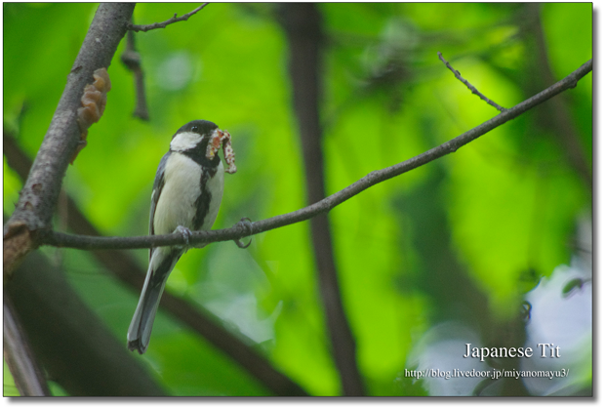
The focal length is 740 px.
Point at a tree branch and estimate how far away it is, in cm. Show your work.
Location: (329, 200)
Opposite edges: (40, 243), (590, 67)
Apparent size = √((590 − 40)² + (243 − 67)²) = 577 px
Actual size ≈ 28.1 cm
Depth = focal length × actual size / apparent size = 740 × 28.1 / 577 = 36.0 cm
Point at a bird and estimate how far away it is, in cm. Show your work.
Location: (180, 210)
Opposite edges: (135, 348), (209, 122)
Apparent size = √((209 − 135)² + (348 − 122)²) = 238 px
Actual size ≈ 14.5 cm
Depth = focal length × actual size / apparent size = 740 × 14.5 / 238 = 45.1 cm
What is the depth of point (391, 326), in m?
0.555
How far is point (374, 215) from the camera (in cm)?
56.8
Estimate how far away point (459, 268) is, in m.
0.578
